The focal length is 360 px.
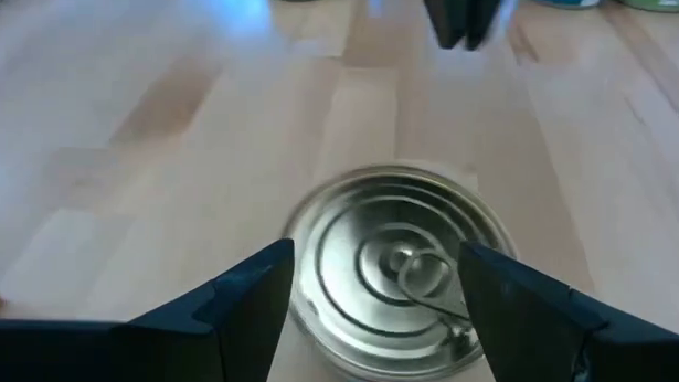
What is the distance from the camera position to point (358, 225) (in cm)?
18.0

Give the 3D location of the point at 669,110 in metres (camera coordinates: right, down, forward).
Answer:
(0.223, -0.054, 0.237)

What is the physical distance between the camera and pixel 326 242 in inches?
6.89

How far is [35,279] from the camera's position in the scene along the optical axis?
173 mm

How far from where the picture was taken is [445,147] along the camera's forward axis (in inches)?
8.73

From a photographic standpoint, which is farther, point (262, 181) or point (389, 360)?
point (262, 181)

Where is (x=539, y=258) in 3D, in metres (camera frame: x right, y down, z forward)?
(0.097, 0.033, 0.171)

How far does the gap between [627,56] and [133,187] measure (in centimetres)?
37.4

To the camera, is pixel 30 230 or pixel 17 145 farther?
pixel 17 145

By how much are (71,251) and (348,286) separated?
0.144m

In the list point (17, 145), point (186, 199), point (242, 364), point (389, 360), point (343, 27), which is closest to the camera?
point (242, 364)

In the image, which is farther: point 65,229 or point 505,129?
point 505,129

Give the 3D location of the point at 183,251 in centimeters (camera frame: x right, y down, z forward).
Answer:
(-7.9, 3.0, 18.1)

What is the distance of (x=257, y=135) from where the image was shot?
0.235 m

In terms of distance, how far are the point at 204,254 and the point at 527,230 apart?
0.164 m

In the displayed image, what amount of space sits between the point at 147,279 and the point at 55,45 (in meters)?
0.280

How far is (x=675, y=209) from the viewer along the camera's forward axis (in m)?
0.185

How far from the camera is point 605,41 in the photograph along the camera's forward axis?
0.297 meters

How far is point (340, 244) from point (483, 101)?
0.154 m

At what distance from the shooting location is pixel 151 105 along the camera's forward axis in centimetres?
26.0

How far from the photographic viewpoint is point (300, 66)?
0.286 metres

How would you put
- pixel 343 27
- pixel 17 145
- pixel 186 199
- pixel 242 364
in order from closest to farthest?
pixel 242 364, pixel 186 199, pixel 17 145, pixel 343 27

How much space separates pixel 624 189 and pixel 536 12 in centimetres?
21.8
